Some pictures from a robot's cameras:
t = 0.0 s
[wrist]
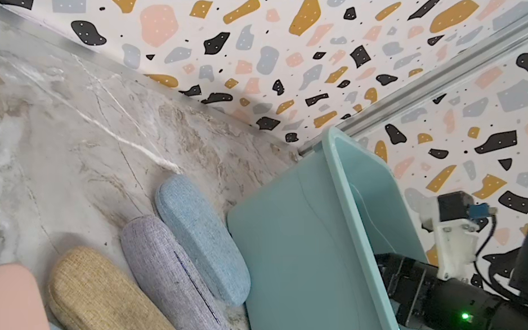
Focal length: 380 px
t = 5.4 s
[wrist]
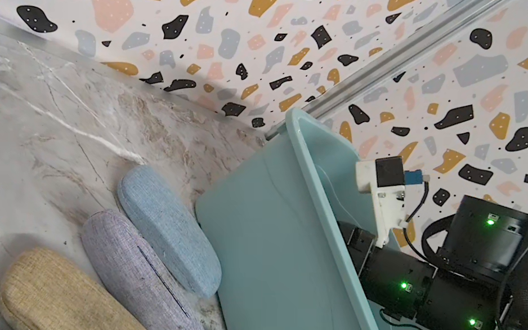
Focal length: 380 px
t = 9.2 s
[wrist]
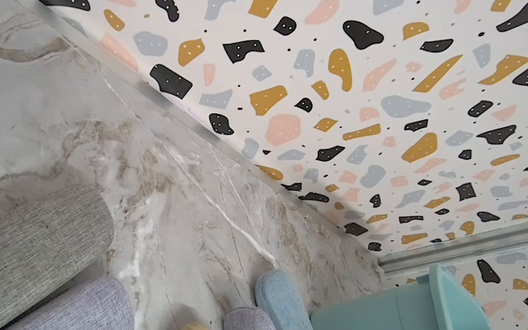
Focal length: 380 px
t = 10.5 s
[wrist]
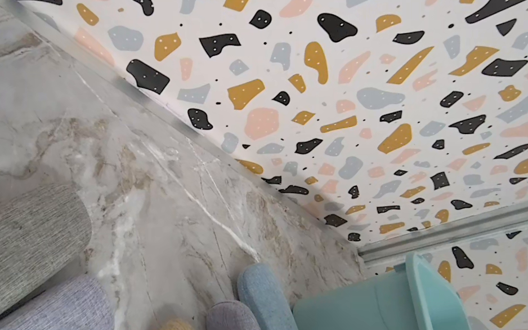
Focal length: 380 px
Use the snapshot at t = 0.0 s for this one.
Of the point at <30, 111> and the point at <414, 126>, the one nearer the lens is the point at <30, 111>.
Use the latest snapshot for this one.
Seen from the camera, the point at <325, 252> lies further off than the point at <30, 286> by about 491 mm.
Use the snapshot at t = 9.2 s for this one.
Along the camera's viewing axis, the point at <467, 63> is 490 mm out.
